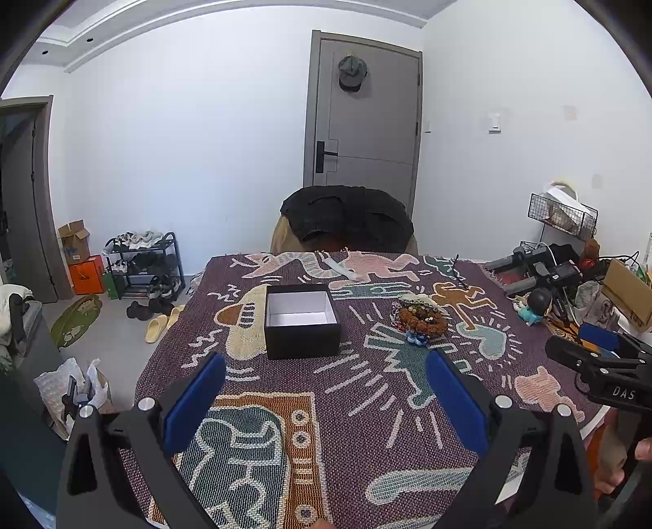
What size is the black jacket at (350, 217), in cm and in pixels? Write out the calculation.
Real span: about 47.9 cm
Endpoints: (281, 206), (413, 227)
Apparent span = sqrt((413 - 281)^2 + (227 - 206)^2) = 134 px
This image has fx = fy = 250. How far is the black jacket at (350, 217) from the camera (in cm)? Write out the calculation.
Depth = focal length * real span / apparent span = 250 * 47.9 / 134 = 89.4 cm
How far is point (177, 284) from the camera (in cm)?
178.6
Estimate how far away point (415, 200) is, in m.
1.877
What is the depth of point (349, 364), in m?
0.344
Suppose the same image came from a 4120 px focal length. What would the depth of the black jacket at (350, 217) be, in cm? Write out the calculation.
Depth = focal length * real span / apparent span = 4120 * 47.9 / 134 = 1472.7 cm
